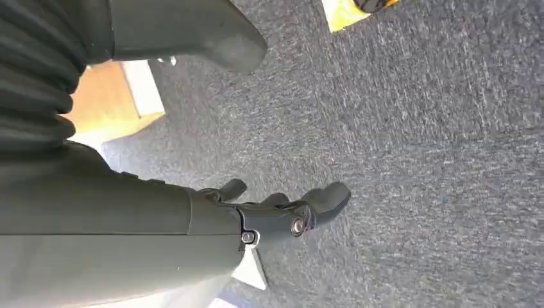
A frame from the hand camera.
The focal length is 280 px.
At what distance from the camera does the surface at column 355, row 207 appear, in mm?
Around 826 mm

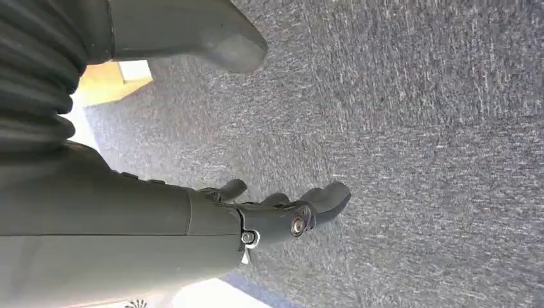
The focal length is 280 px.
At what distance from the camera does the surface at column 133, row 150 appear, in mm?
Around 1838 mm

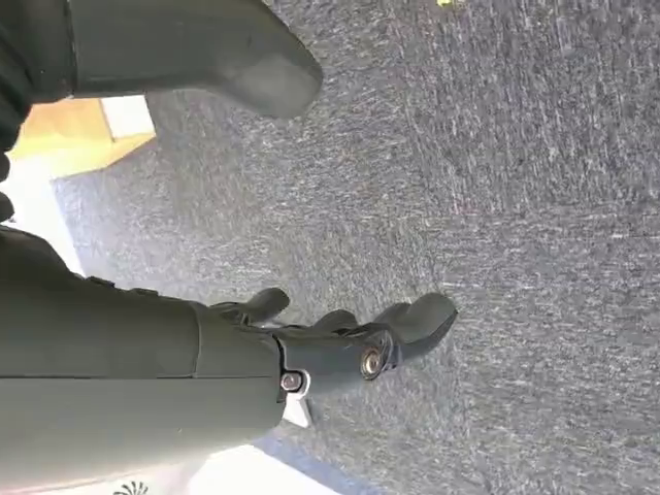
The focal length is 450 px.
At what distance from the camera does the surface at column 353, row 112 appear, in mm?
Around 833 mm

